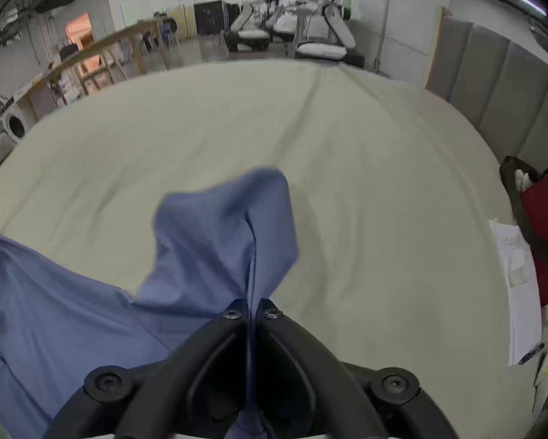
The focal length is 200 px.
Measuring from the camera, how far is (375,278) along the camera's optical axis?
6.08 inches

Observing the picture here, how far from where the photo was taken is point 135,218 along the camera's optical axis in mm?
175

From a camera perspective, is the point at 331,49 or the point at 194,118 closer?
the point at 194,118

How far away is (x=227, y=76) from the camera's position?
425mm

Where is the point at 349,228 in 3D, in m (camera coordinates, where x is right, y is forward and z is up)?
(0.071, 0.181, -0.008)

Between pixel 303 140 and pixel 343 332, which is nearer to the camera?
pixel 343 332

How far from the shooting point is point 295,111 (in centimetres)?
30.3

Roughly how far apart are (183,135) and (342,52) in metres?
2.048

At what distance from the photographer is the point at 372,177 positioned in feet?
0.722

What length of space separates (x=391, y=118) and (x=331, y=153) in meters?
0.206

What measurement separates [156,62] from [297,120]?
15.862 ft

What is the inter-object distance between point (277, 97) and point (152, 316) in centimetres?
38.9

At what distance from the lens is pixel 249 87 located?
1.214ft

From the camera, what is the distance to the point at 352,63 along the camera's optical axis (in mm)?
1501

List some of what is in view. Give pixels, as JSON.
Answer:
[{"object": "sleeve", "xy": [225, 223]}]

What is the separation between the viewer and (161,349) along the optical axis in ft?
0.474

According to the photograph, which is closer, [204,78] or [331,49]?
[204,78]

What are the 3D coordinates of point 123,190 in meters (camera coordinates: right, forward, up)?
(-0.180, 0.196, 0.034)
